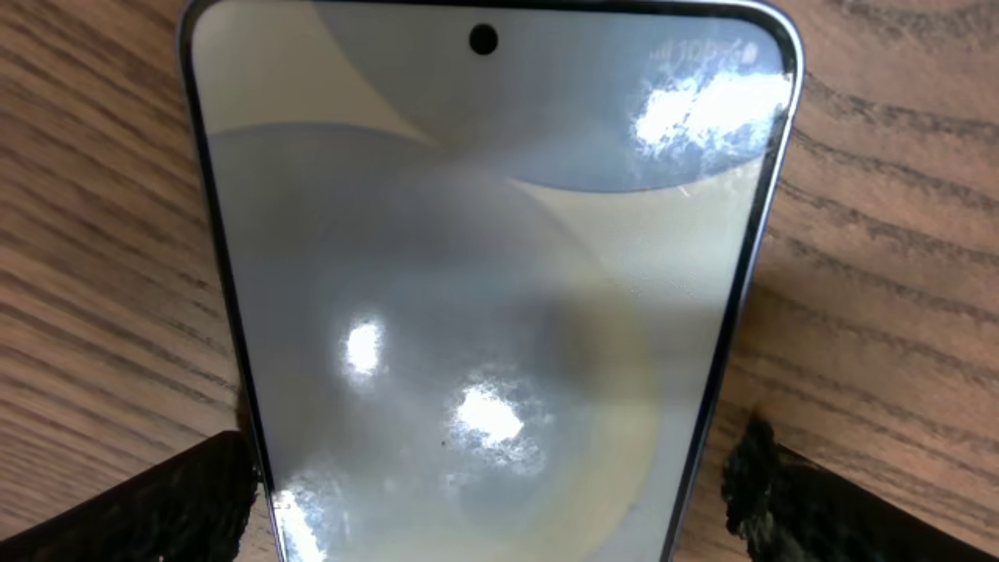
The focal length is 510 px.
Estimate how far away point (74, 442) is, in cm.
10.0
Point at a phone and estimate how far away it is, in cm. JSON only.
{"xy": [490, 164], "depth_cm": 6.9}
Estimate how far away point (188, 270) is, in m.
0.083
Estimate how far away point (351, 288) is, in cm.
7.7
